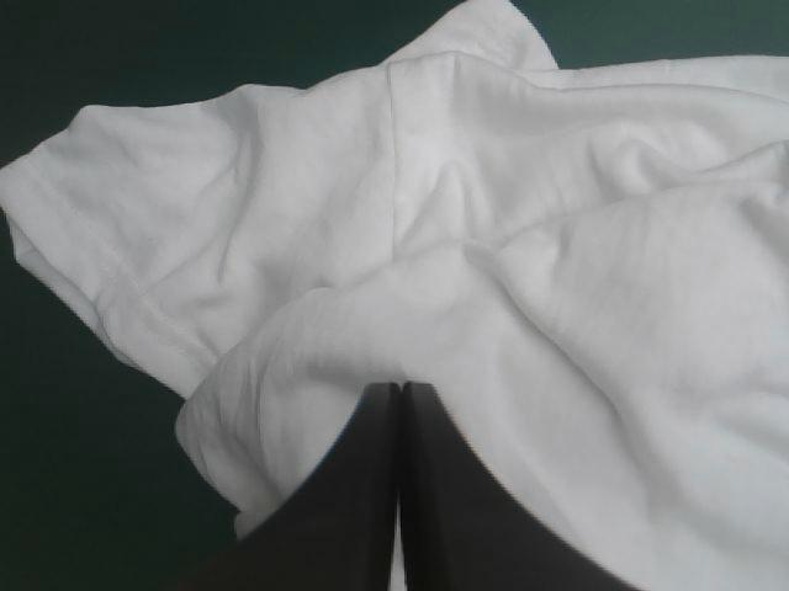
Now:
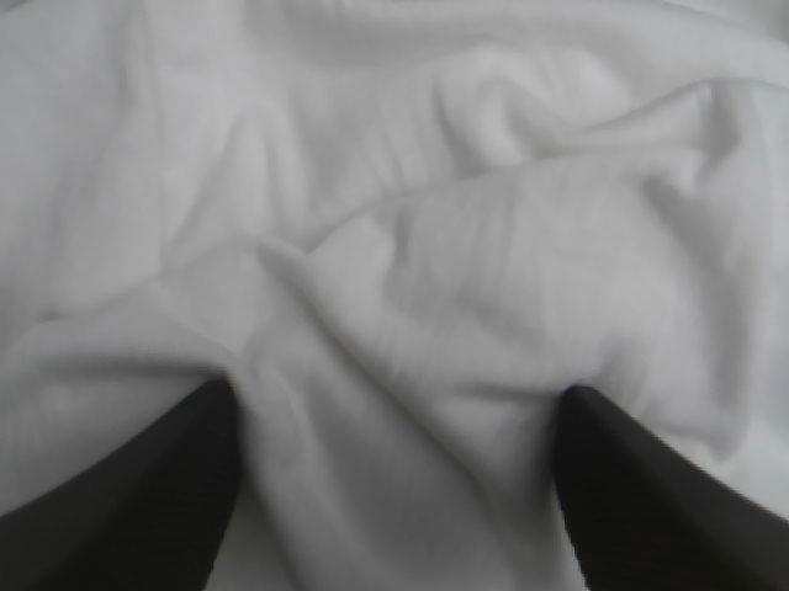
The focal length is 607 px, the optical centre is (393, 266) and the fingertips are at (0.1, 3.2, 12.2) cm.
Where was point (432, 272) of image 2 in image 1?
[588, 262]
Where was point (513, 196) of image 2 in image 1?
[647, 211]
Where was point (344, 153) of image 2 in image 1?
[520, 187]
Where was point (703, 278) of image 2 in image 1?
[787, 273]
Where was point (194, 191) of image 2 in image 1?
[416, 210]
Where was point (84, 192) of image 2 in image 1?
[345, 206]
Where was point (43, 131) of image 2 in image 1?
[321, 167]
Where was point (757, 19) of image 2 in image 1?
out of view
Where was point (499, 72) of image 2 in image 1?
[634, 136]
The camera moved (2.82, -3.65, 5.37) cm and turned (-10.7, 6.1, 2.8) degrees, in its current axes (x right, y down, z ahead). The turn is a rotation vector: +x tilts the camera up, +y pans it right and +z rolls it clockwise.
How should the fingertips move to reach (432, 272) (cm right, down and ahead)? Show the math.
In image 1: (588, 262)
Lens distortion: small
Without the rotation = (588, 262) rotated by (10.7, -6.1, -2.8) degrees = (519, 141)
Disparity in y = 141 - 272 = -131 px
Pixels from centre = 141 - 266 = -125 px
Depth = (focal length × move down - pixels from centre × move ahead) / disparity = (607 × (-3.65) - (-125) × 5.37) / (-131) = (-2215.55 - (-671.25)) / (-131) = -1544.3 / (-131) = 11.8 cm
Right of the camera = (x - centre x) × depth / focal length = (432 - 393) × 11.8 / 607 = 0.8 cm
Down from the camera = (y - centre y) × depth / focal length = (272 - 266) × 11.8 / 607 = 0.1 cm
From the fingertips = (right, down, depth) - fingertips = (0.8, 0.1, 11.8) - (0.1, 3.2, 12.2) = (0.7, -3.1, -0.4) cm
If I closed now, would that point be between the fingertips? no
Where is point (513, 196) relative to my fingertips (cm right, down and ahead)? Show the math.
In image 1: (647, 211)
Lens distortion: small
Without the rotation = (647, 211) rotated by (10.7, -6.1, -2.8) degrees = (576, 87)
Disparity in y = 87 - 196 = -109 px
Pixels from centre = 87 - 266 = -179 px
Depth = (focal length × move down - pixels from centre × move ahead) / disparity = (607 × (-3.65) - (-179) × 5.37) / (-109) = (-2215.55 - (-961.23)) / (-109) = -1254.32 / (-109) = 11.5 cm
Right of the camera = (x - centre x) × depth / focal length = (513 - 393) × 11.5 / 607 = 2.3 cm
Down from the camera = (y - centre y) × depth / focal length = (196 - 266) × 11.5 / 607 = -1.3 cm
From the fingertips = (right, down, depth) - fingertips = (2.3, -1.3, 11.5) - (0.1, 3.2, 12.2) = (2.2, -4.5, -0.7) cm
If I closed now, would that point be between the fingertips? no
